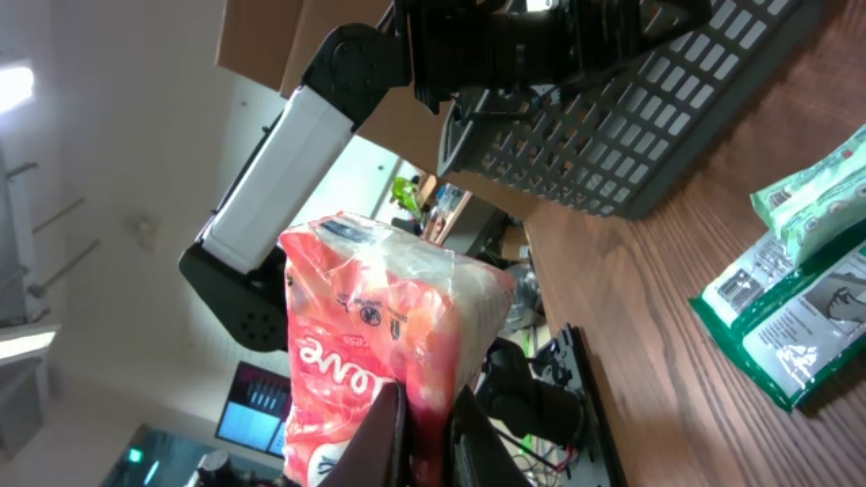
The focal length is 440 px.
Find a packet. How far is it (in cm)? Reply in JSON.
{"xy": [782, 313], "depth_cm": 35.0}
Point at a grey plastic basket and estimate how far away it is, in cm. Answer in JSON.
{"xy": [600, 149], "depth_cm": 53.2}
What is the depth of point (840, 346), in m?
0.301
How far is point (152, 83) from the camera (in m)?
2.527
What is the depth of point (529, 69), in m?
0.333
